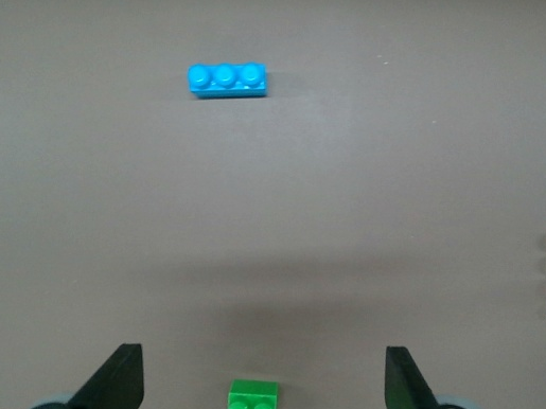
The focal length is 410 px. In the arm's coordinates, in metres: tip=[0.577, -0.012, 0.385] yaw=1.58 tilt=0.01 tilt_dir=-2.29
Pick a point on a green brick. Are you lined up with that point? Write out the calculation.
Green brick: pixel (251, 396)
Spot straight below the gripper: (287, 222)
Gap right in the picture ≈ -0.049 m
Gap up in the picture ≈ -0.223 m
Picture right, in the arm's axes = (cos(yaw), sin(yaw)) = (cos(1.58), sin(1.58)) = (-0.009, 1.000)
Picture up, in the arm's axes = (-sin(yaw), cos(yaw)) = (-1.000, -0.009)
Move = gap right * picture right + gap up * picture up = -0.049 * (-0.009, 1.000) + (-0.223) * (-1.000, -0.009) = (0.223, -0.047) m
Goal = tip + move = (0.577, -0.012) + (0.223, -0.047) = (0.800, -0.059) m
Distance to move = sqrt(0.223^2 + (-0.047)^2) = 0.228 m
Lined up (within 0.02 m)? 0.228 >= 0.02, so no
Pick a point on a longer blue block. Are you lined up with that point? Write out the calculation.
Longer blue block: pixel (211, 81)
Spot straight below the gripper: (287, 222)
Gap right in the picture ≈ -0.088 m
Gap up in the picture ≈ 0.181 m
Picture right, in the arm's axes = (cos(yaw), sin(yaw)) = (cos(1.58), sin(1.58)) = (-0.009, 1.000)
Picture up, in the arm's axes = (-sin(yaw), cos(yaw)) = (-1.000, -0.009)
Move = gap right * picture right + gap up * picture up = -0.088 * (-0.009, 1.000) + 0.181 * (-1.000, -0.009) = (-0.180, -0.090) m
Goal = tip + move = (0.577, -0.012) + (-0.180, -0.090) = (0.397, -0.102) m
Distance to move = sqrt((-0.180)^2 + (-0.090)^2) = 0.201 m
Lined up (within 0.02 m)? 0.201 >= 0.02, so no
